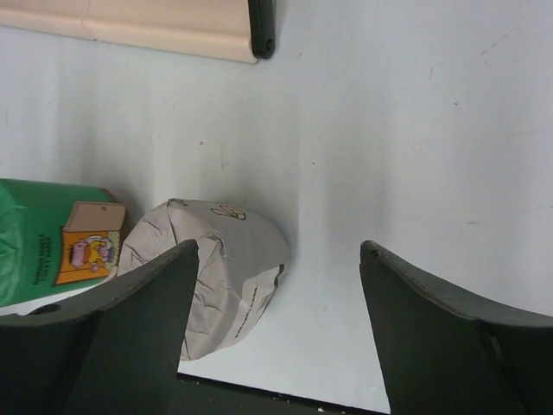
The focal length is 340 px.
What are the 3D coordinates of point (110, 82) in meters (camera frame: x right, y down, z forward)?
(-0.206, -0.154, 0.404)

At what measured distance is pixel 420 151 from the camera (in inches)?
10.92

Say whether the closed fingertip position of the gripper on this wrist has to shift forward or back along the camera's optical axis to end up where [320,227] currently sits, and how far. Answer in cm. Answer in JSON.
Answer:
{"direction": "forward", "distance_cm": 15.6}

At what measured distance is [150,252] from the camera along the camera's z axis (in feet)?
0.77

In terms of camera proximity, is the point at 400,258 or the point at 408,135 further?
the point at 408,135

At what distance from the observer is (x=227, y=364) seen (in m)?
0.34

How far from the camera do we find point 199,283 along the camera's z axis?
22.4 centimetres

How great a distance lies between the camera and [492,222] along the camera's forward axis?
10.14 inches

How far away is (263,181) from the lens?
0.33 metres

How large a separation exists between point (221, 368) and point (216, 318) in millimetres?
152

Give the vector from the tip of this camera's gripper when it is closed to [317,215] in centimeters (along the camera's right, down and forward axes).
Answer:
(3.5, -1.2, 15.7)

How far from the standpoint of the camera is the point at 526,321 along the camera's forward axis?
6.2 centimetres

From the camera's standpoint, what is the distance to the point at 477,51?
0.26 meters

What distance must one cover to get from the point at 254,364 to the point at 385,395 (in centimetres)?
12.2

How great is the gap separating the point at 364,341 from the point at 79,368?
0.867ft

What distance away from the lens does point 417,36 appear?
0.28m

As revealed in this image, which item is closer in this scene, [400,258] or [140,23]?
[400,258]

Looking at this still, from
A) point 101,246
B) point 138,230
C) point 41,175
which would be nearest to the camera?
point 138,230

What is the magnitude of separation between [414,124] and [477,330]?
0.25 metres

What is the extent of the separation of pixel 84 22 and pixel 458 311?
1.577 feet

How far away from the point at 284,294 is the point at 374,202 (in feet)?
0.39

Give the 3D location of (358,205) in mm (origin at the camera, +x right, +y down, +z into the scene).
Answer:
(67, -4, 294)

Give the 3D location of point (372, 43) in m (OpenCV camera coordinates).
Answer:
(0.081, -0.146, 0.294)

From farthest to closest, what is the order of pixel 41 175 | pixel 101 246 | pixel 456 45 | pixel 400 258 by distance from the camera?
pixel 41 175, pixel 101 246, pixel 456 45, pixel 400 258

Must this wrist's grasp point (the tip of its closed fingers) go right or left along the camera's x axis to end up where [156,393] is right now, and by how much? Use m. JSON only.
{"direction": "left", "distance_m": 0.036}

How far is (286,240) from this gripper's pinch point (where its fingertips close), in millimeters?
168

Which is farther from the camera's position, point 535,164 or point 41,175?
point 41,175
